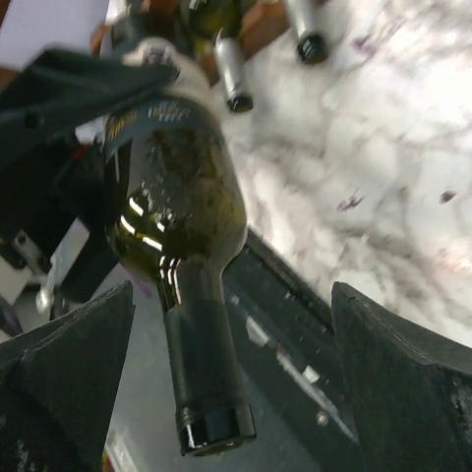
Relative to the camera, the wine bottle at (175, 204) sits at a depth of 0.175 meters.
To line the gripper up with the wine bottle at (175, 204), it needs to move 0.026 meters to the left.
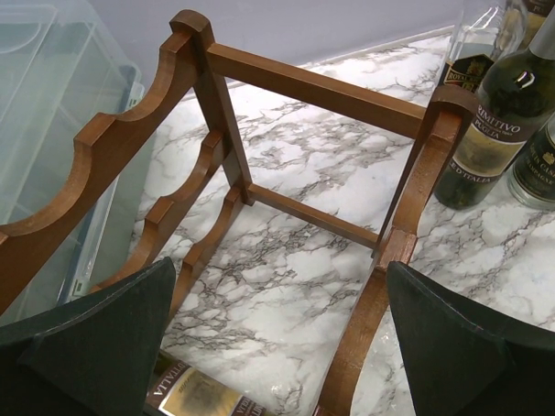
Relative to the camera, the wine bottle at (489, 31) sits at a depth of 0.369 meters.
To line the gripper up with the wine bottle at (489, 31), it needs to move 0.208 meters to the right.
